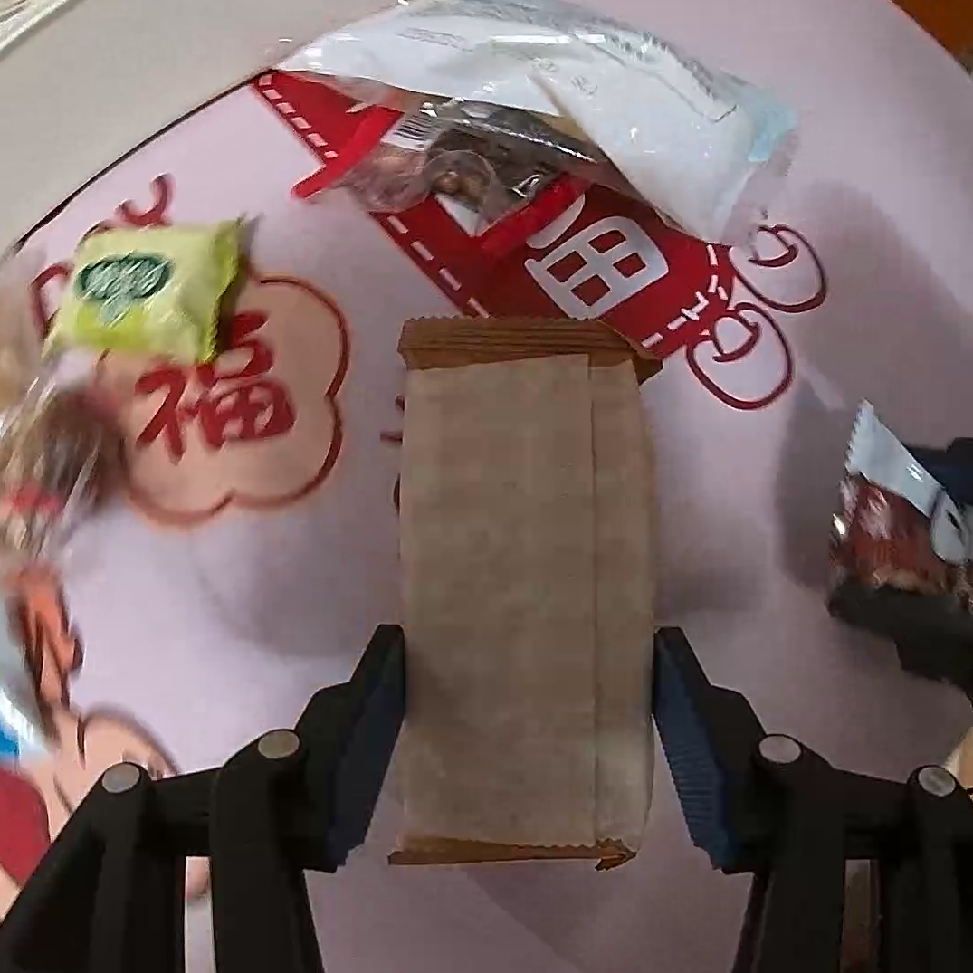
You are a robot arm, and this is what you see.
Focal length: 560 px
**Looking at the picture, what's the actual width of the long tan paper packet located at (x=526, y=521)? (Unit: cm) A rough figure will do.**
About 5 centimetres.

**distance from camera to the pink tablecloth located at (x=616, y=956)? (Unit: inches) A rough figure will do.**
Estimated at 5 inches.

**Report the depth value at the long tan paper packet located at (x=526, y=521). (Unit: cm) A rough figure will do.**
Somewhere near 12 centimetres.

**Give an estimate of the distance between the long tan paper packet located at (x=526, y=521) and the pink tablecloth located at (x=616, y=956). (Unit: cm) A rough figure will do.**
~14 centimetres

